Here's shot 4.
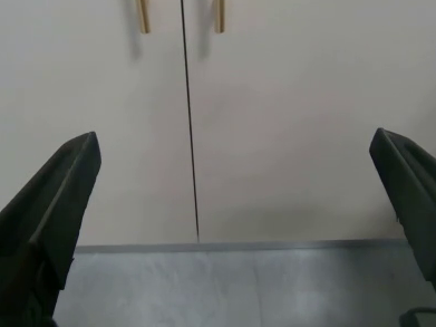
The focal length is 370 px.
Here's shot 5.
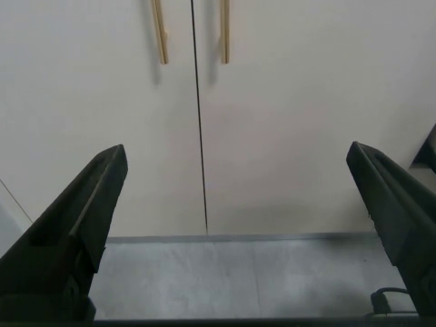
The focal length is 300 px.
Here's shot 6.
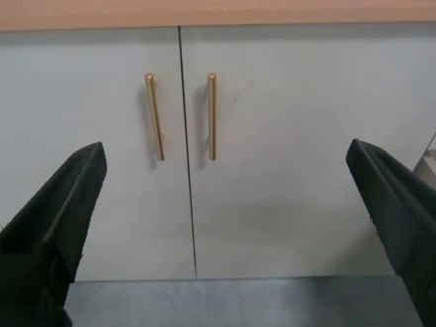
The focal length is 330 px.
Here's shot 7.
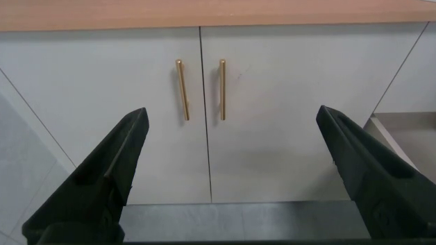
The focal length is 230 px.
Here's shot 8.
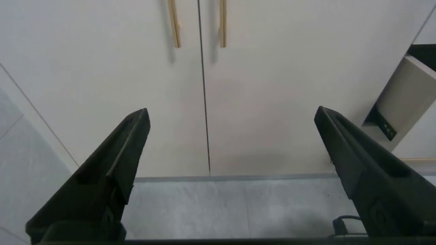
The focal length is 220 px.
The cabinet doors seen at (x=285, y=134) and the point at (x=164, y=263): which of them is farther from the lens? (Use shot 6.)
The point at (x=164, y=263)
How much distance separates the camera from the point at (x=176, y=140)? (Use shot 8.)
About 0.603m
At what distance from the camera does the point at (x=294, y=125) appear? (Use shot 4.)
About 0.529m
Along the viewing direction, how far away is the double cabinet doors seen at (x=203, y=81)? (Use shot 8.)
About 0.478m
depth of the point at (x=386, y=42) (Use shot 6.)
About 0.421m
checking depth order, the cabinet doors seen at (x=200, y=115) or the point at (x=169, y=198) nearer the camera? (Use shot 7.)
The cabinet doors seen at (x=200, y=115)
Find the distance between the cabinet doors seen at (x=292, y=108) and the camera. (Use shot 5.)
About 0.483m
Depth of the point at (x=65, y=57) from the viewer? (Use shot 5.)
About 0.405m
